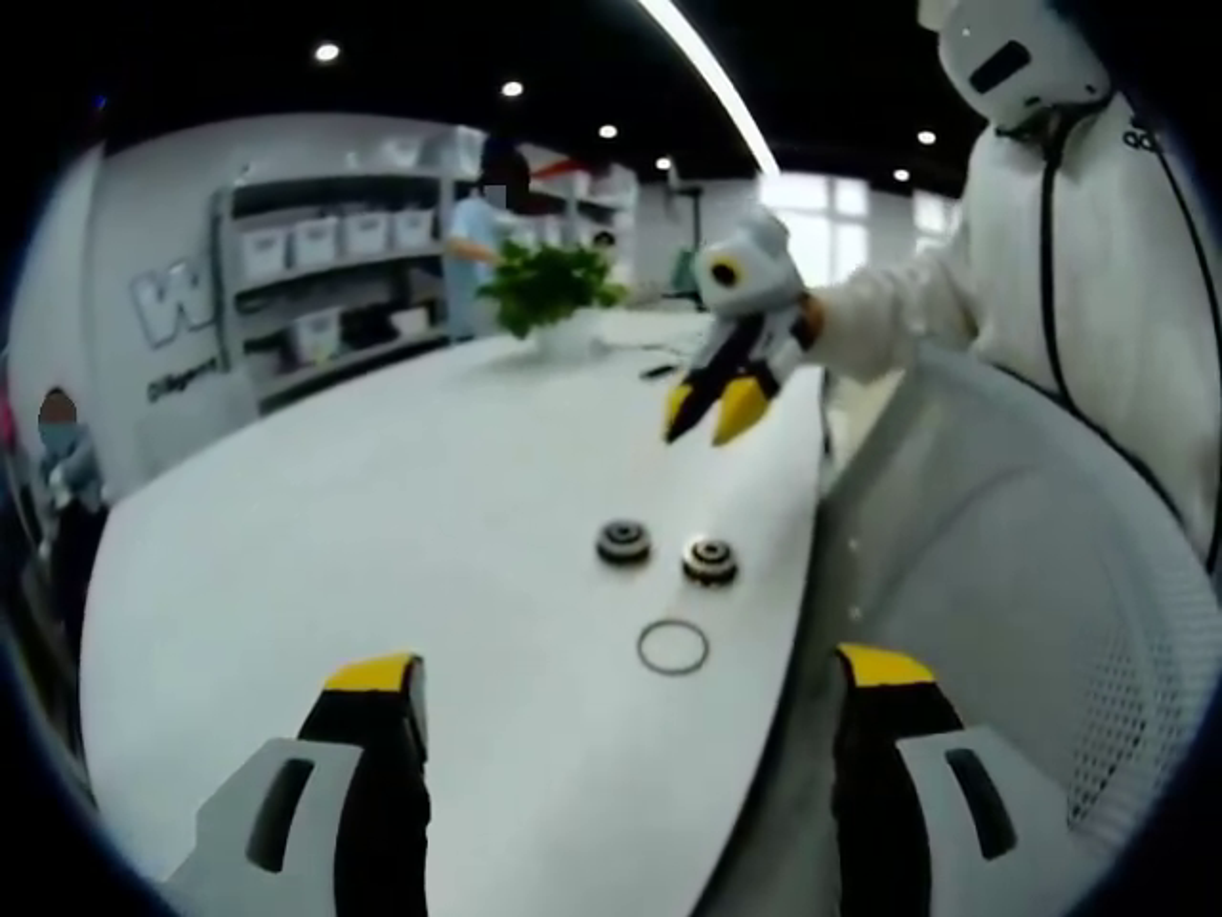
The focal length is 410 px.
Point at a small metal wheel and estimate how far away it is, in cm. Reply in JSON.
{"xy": [621, 545], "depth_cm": 29.7}
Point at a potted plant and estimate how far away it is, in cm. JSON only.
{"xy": [545, 287], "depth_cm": 82.8}
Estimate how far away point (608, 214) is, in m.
3.873
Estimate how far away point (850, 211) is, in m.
3.561
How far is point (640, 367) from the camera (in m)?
0.868
